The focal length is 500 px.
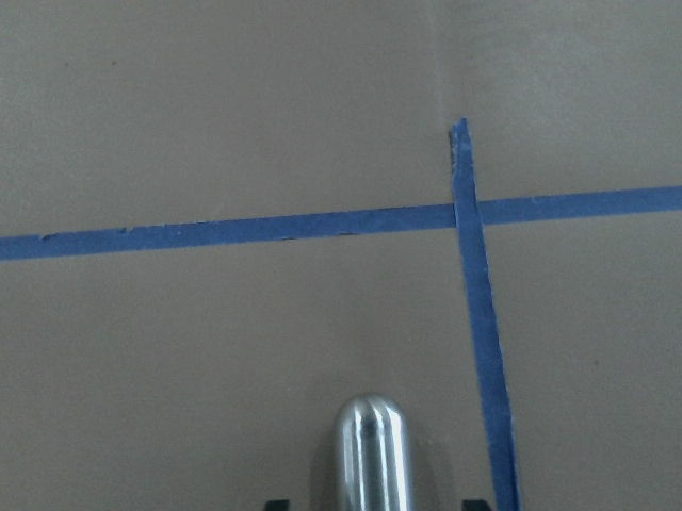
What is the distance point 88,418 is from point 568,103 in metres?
0.22

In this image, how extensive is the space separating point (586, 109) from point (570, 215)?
1.89 inches

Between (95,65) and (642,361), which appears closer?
(642,361)

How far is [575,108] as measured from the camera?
0.20 meters

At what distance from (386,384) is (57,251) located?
5.44 inches

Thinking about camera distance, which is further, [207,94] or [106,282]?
[207,94]

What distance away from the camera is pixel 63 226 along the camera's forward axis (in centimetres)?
19.8

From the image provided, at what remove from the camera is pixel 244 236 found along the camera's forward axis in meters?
0.20

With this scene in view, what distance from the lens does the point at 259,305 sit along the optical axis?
187 mm

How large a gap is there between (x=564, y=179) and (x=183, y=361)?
162 millimetres

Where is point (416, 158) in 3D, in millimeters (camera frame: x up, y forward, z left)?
(41, 201, -30)

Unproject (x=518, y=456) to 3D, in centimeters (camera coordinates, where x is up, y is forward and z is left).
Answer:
(-6.8, 17.0, -6.1)

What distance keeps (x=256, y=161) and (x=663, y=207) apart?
0.16 meters

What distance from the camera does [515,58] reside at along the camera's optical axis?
0.21 m

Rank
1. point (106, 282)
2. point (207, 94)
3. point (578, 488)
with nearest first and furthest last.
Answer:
1. point (578, 488)
2. point (106, 282)
3. point (207, 94)

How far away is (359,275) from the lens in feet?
0.62

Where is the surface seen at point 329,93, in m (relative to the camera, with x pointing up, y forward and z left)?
(0.070, 0.210, 0.005)

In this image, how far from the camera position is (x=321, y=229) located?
0.19 metres

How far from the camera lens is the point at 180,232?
19.6 centimetres

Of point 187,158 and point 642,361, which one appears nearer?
point 642,361

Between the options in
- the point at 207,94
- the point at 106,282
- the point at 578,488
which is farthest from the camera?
the point at 207,94

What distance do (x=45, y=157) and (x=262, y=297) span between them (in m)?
0.11

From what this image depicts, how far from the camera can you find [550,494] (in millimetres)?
167
